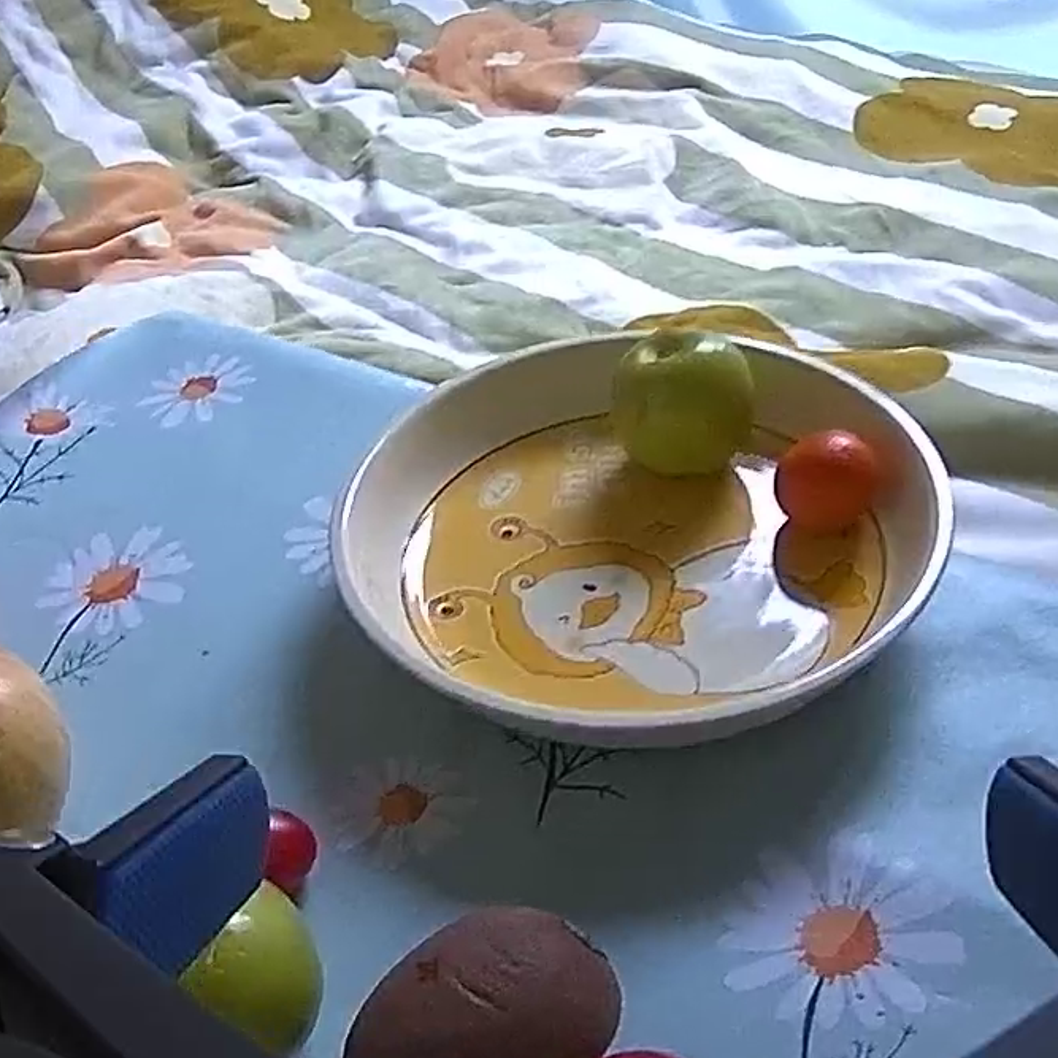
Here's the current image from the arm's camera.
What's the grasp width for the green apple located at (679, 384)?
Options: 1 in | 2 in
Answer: 2 in
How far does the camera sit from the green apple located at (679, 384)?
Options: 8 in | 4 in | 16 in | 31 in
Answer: 16 in
